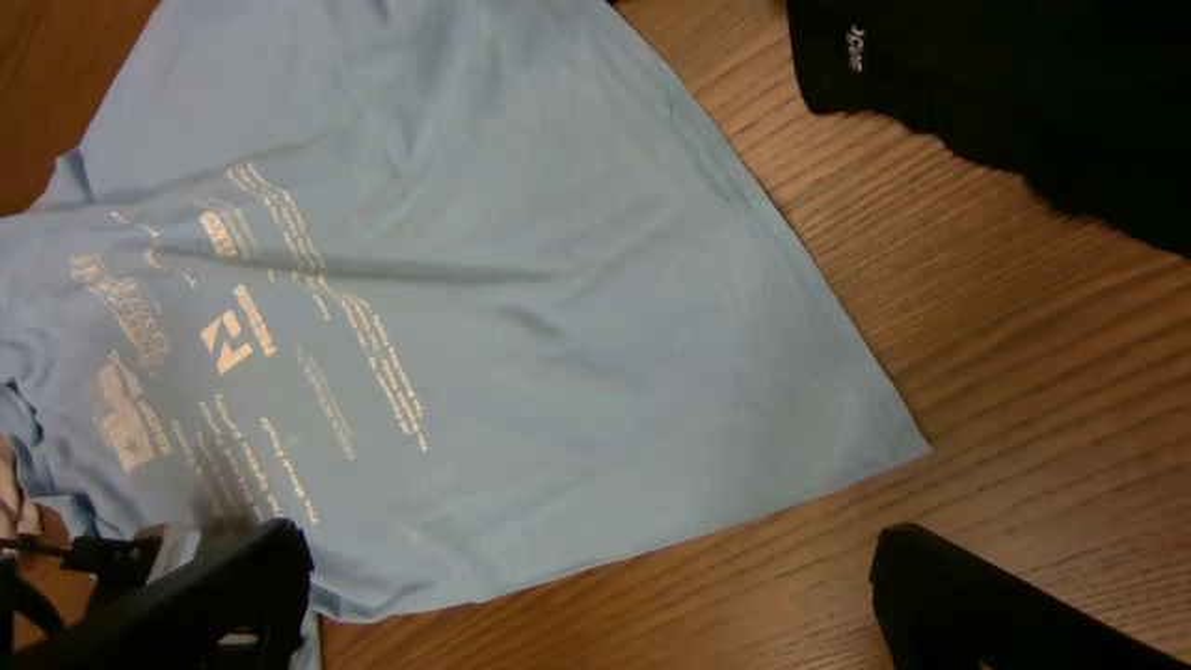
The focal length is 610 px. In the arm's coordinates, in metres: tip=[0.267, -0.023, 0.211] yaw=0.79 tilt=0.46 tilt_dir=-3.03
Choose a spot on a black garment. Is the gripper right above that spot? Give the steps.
Black garment: pixel (1044, 82)
Going straight down, the gripper lands at: (753, 342)
Error right in the image ~ 0.102 m
Error up in the image ~ 0.107 m
Image right, in the arm's axes = (cos(yaw), sin(yaw)) = (cos(0.79), sin(0.79)) = (0.704, 0.710)
Image up, in the arm's axes = (-sin(yaw), cos(yaw)) = (-0.710, 0.704)
Move = error right * image right + error up * image up = 0.102 * (0.704, 0.710) + 0.107 * (-0.710, 0.704) = (-0.004, 0.148) m
Target = tip + move = (0.267, -0.023) + (-0.004, 0.148) = (0.263, 0.125) m
Length of the move = sqrt((-0.004)**2 + 0.148**2) = 0.148 m
Lined up (within 0.02 m)? 0.148 >= 0.02, so no
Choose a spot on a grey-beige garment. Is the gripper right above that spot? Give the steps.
Grey-beige garment: pixel (419, 308)
Going straight down, the gripper lands at: (753, 342)
Error right in the image ~ -0.201 m
Error up in the image ~ 0.009 m
Image right, in the arm's axes = (cos(yaw), sin(yaw)) = (cos(0.79), sin(0.79)) = (0.704, 0.710)
Image up, in the arm's axes = (-sin(yaw), cos(yaw)) = (-0.710, 0.704)
Move = error right * image right + error up * image up = -0.201 * (0.704, 0.710) + 0.009 * (-0.710, 0.704) = (-0.148, -0.136) m
Target = tip + move = (0.267, -0.023) + (-0.148, -0.136) = (0.119, -0.159) m
Length of the move = sqrt((-0.148)**2 + (-0.136)**2) = 0.201 m
Lined up (within 0.02 m)? 0.201 >= 0.02, so no
